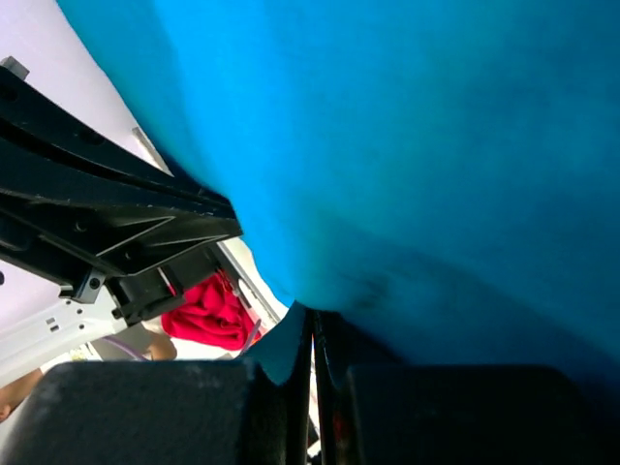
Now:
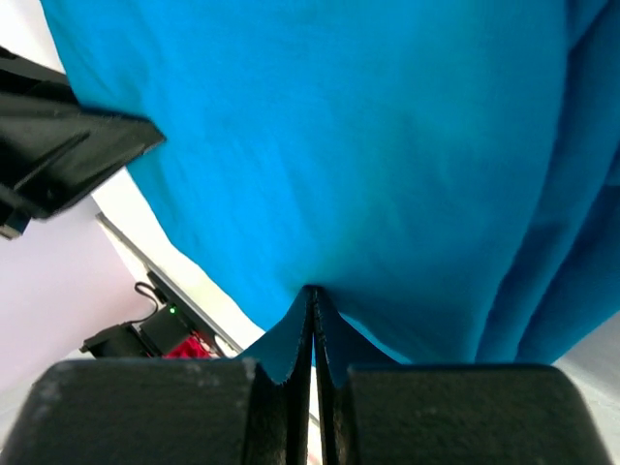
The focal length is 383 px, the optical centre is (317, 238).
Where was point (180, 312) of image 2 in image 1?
[207, 248]
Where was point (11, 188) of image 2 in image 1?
moved
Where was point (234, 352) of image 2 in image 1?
[257, 301]
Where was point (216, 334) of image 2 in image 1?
[240, 278]
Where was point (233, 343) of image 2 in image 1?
[257, 293]
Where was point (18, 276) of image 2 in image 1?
hidden
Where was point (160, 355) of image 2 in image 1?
[181, 289]
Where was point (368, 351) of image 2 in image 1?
on the gripper
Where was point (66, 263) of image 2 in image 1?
hidden
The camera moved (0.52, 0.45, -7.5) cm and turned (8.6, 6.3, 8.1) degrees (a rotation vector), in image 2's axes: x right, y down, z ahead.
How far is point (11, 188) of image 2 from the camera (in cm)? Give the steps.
Match in image 1: it moved, so can't triangulate
Depth ≈ 18.9 cm
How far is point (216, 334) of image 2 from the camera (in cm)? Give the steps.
Match in image 1: (240, 278)
Lens distortion: small
With the camera's turn undone = (240, 278) rotated by (-8.6, -6.3, -8.1) degrees = (203, 354)
Disparity in y = 354 − 334 = 20 px
Pixels from centre = 354 − 238 = 116 px
Depth = (focal length × move down − pixels from centre × move ahead) / disparity = (383 × 0.45 − 116 × (-7.5)) / 20 = (172.35 − (-870)) / 20 = 1042.35 / 20 = 52.1 cm
